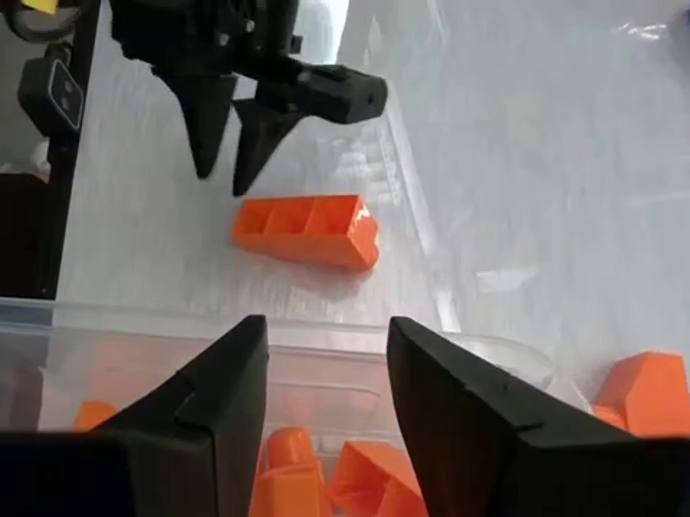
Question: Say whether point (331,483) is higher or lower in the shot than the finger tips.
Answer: Point (331,483) is lower in the shot.

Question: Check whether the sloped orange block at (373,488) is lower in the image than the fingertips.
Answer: Yes.

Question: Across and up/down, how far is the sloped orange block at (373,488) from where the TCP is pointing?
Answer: It needs 3.3 cm to the right and 13.4 cm down.

